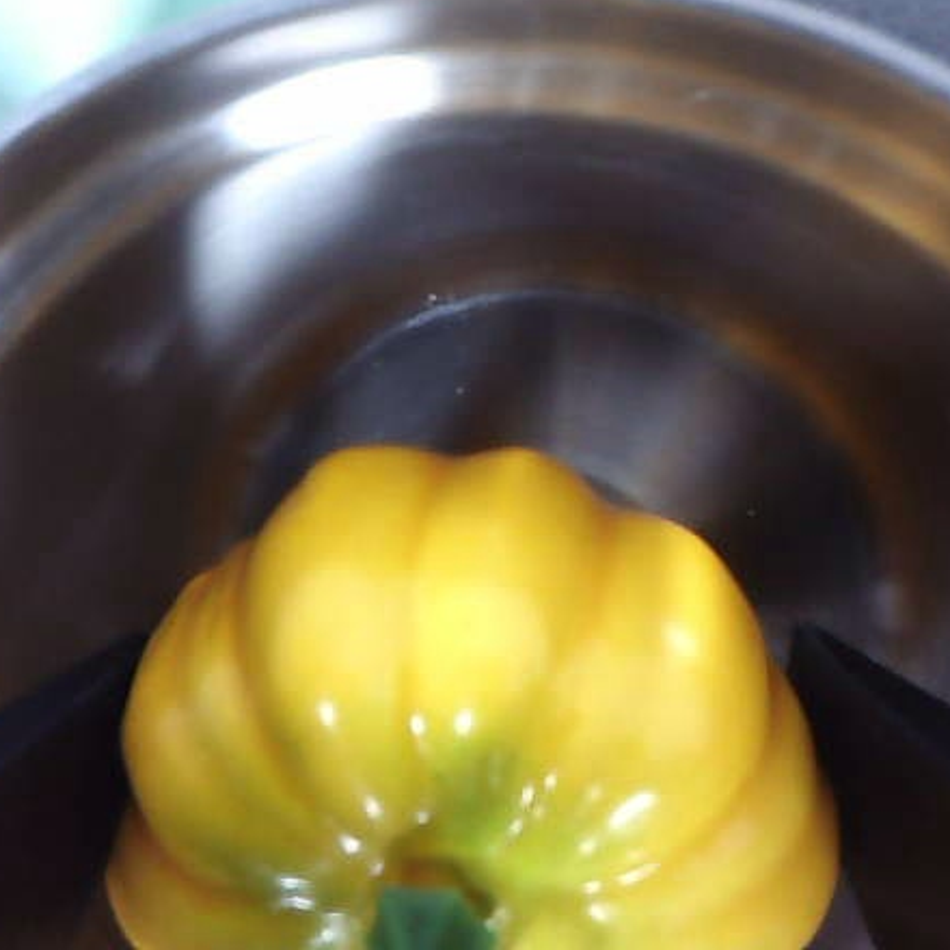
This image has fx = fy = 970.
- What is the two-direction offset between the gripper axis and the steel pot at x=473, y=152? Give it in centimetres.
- That's 0.1 centimeters left and 6.0 centimeters up.
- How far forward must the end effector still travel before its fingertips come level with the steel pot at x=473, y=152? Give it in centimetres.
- The steel pot at x=473, y=152 is 2.5 centimeters ahead.
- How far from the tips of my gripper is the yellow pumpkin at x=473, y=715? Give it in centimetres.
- Looks like 3.8 centimeters.
